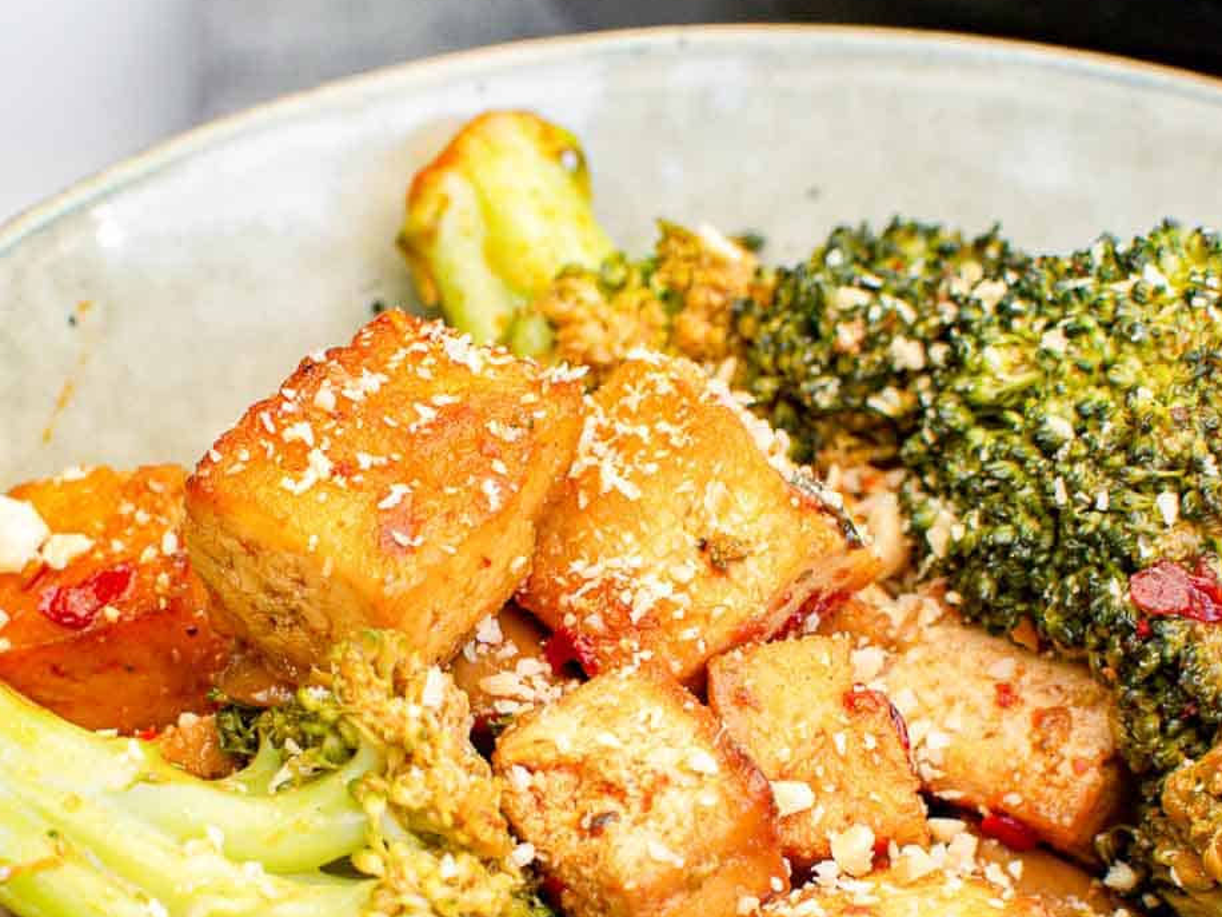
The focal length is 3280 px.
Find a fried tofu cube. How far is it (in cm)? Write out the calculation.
Pixel: (380, 491)
Edge pixels: (216, 593), (568, 377)
Span in the image = √((568 - 216)² + (593 - 377)²) = 413 px
True span ≈ 3.4 cm
Distance from the camera = focal length × true span / span in the image = 3280 × 3.4 / 413 = 27.0 cm
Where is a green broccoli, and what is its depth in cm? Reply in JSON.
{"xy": [266, 897], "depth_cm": 26.4}
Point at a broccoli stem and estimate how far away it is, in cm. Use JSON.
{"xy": [119, 822], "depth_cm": 26.6}
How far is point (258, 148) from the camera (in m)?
0.33
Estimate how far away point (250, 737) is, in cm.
28.3
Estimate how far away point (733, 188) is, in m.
0.35
